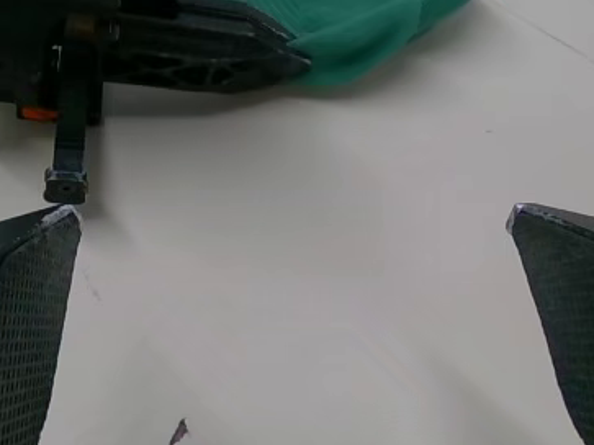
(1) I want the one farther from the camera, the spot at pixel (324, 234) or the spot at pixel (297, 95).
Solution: the spot at pixel (297, 95)
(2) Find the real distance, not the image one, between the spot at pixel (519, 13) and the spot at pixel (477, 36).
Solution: about 3.0 cm
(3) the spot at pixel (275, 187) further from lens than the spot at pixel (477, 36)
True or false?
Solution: false
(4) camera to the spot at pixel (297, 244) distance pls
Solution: about 18.9 cm
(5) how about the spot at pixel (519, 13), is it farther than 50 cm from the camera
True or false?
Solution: false
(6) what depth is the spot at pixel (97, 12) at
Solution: about 17.8 cm
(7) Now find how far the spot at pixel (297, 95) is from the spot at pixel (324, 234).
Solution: about 6.1 cm
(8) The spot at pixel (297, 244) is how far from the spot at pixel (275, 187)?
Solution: about 2.2 cm
